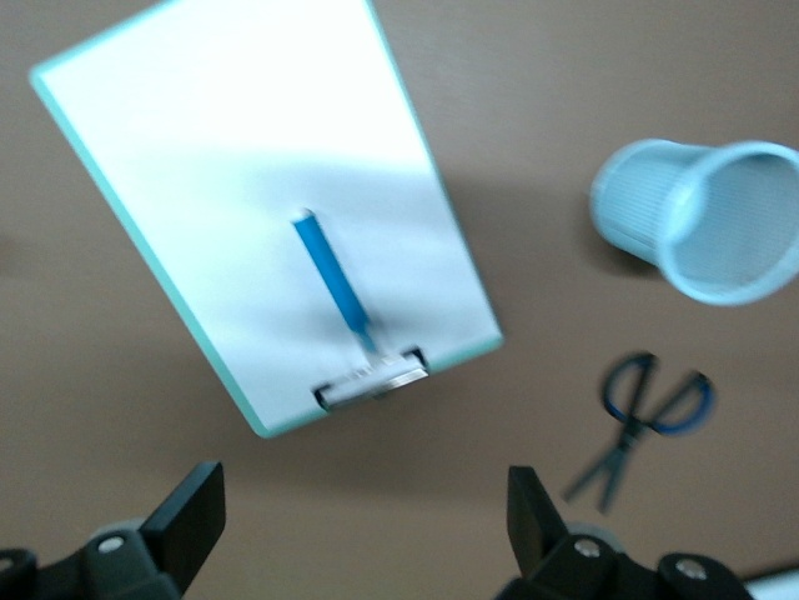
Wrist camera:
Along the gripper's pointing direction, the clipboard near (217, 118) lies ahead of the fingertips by 0.182 m.
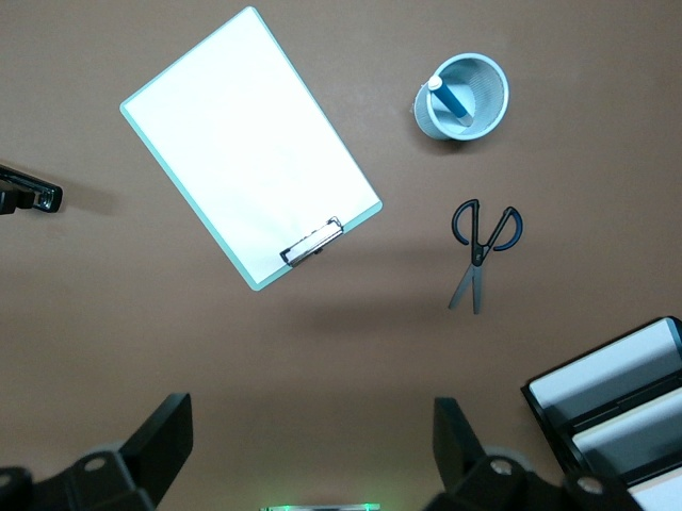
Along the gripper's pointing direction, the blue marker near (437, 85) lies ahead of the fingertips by 0.289 m.
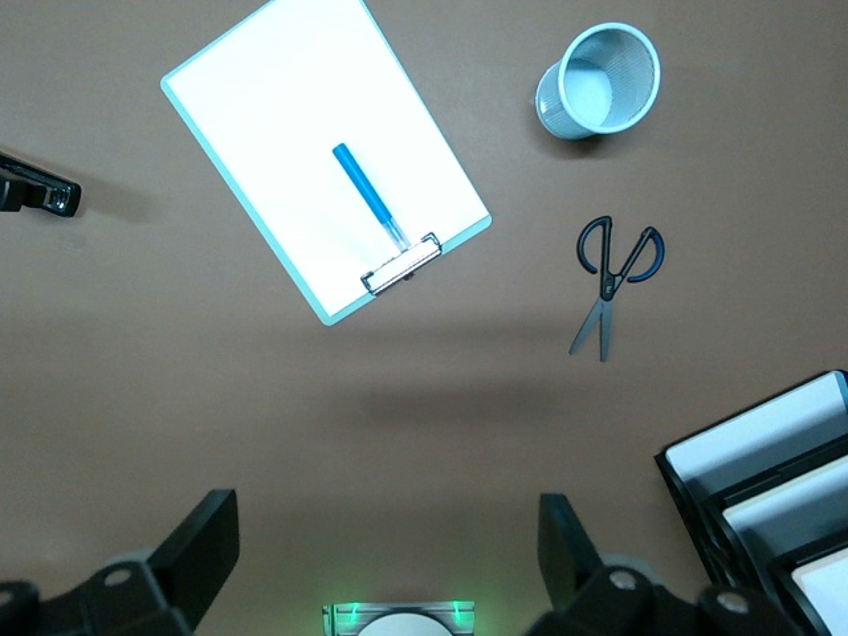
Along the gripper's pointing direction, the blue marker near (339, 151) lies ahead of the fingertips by 0.393 m.
